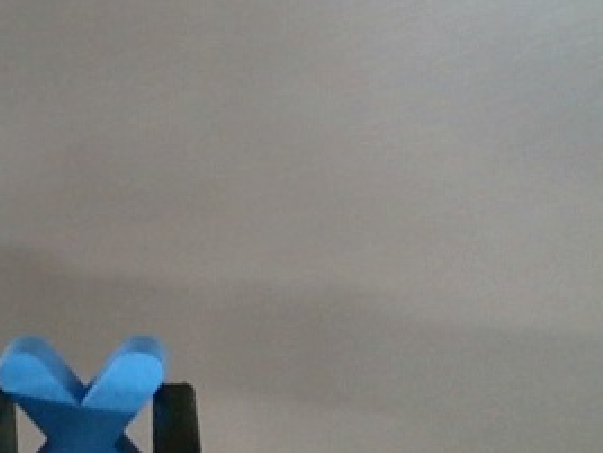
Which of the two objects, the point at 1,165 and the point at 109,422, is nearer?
the point at 109,422

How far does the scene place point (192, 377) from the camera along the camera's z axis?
0.23 m

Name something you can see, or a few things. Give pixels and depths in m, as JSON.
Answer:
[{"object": "blue X-shaped letter", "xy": [79, 427], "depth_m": 0.147}]

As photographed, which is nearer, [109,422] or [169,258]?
[109,422]

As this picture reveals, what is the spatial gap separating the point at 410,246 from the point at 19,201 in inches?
3.87

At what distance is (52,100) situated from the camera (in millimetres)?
209

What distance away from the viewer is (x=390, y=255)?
224mm

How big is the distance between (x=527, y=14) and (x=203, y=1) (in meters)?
0.07

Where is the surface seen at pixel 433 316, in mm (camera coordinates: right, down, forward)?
(31, 21, 229)

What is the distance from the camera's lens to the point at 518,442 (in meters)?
0.24

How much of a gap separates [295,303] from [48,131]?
76 mm

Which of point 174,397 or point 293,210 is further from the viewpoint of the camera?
point 293,210

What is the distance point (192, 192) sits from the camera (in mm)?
217

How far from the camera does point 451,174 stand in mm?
219

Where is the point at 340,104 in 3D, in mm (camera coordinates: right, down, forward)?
(9, -29, 213)

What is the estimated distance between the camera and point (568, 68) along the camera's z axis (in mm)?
214

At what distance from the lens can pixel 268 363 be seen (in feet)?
0.76

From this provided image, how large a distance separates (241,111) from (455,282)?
6.7cm
